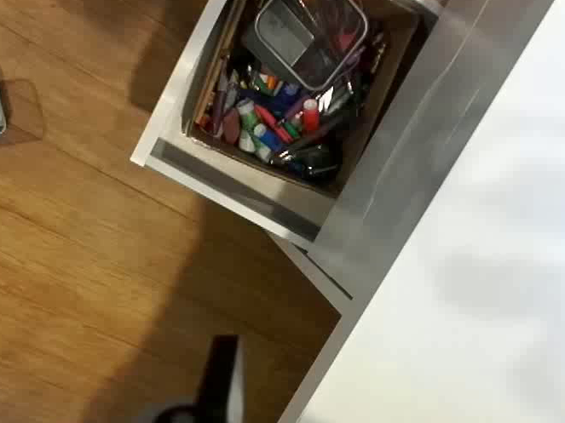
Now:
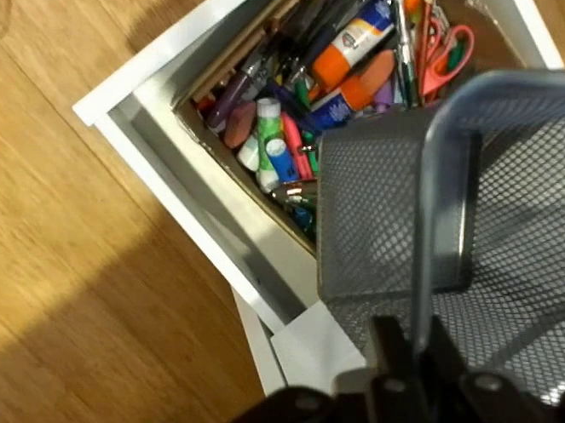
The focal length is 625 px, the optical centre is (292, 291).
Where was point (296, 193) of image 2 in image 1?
[286, 154]
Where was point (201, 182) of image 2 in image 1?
[223, 175]
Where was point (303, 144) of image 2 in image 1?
[277, 120]
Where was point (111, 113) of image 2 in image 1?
[151, 153]
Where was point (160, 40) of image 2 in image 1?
[164, 94]
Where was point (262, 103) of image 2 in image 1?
[240, 105]
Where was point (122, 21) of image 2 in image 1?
[120, 87]
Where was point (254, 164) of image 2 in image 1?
[251, 147]
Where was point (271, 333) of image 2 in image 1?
[305, 251]
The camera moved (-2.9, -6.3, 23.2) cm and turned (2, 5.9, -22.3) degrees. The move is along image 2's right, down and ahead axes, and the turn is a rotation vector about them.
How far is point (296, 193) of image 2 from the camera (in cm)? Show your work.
In image 1: (286, 154)
Lens distortion: small
Without the rotation = (286, 154) rotated by (-2, -5.9, 22.3) degrees = (271, 172)
Disparity in x = 271 - 296 = -25 px
Pixels from centre = 271 - 292 = -21 px
Depth = (focal length * move right - pixels from centre * move ahead) / disparity = (625 * (-2.9) - (-21) * 23.2) / (-25) = (-1812.5 - (-487.2)) / (-25) = -1325.3 / (-25) = 53.0 cm
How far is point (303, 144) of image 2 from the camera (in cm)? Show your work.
In image 1: (277, 120)
Lens distortion: small
Without the rotation = (277, 120) rotated by (-2, -5.9, 22.3) degrees = (276, 137)
Disparity in x = 276 - 303 = -27 px
Pixels from centre = 276 - 292 = -16 px
Depth = (focal length * move right - pixels from centre * move ahead) / disparity = (625 * (-2.9) - (-16) * 23.2) / (-27) = (-1812.5 - (-371.2)) / (-27) = -1441.3 / (-27) = 53.4 cm
